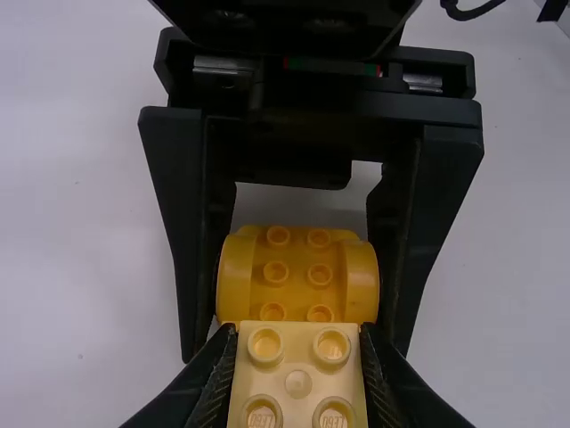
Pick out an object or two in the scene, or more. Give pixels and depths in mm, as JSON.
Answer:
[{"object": "pale yellow block", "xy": [298, 385], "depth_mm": 86}]

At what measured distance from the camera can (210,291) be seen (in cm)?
11.5

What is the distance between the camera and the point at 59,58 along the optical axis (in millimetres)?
248

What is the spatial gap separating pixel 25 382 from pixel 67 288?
3.6 cm

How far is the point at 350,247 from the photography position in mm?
122

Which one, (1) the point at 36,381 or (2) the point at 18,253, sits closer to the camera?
(1) the point at 36,381

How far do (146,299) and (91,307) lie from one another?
2.1cm

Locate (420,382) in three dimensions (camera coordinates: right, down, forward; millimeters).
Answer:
(23, 30, 62)

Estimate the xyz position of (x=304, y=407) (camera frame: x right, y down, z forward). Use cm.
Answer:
(0.3, 4.6, 8.4)

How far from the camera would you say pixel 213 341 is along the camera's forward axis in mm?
79

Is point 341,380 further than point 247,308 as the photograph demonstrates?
No

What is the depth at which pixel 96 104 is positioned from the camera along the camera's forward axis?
0.715 ft

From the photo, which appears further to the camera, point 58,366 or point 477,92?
point 477,92

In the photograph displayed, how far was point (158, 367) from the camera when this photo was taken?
127mm

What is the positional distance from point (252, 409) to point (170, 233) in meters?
0.05

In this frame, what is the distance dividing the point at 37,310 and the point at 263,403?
10.8cm

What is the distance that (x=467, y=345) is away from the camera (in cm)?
14.0

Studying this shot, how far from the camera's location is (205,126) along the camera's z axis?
9.9 centimetres
